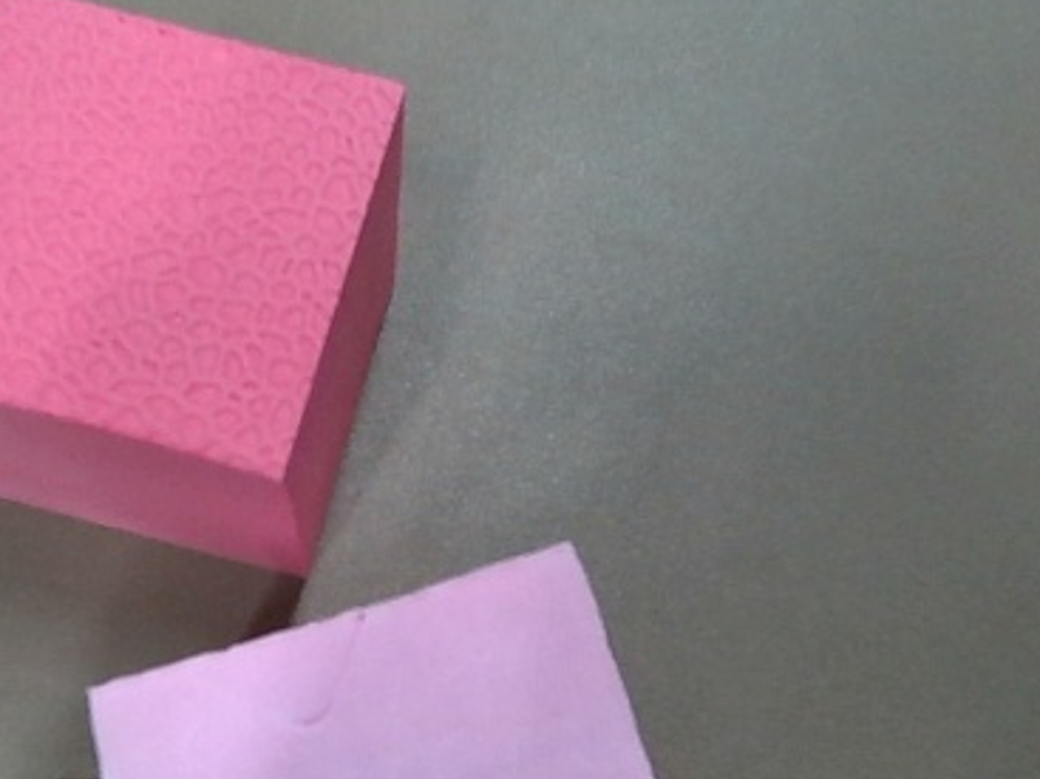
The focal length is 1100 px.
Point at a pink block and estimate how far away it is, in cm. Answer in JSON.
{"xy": [120, 281], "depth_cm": 14.2}
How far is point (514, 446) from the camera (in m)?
0.20
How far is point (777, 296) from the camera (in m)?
0.21
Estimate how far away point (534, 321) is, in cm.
21.0
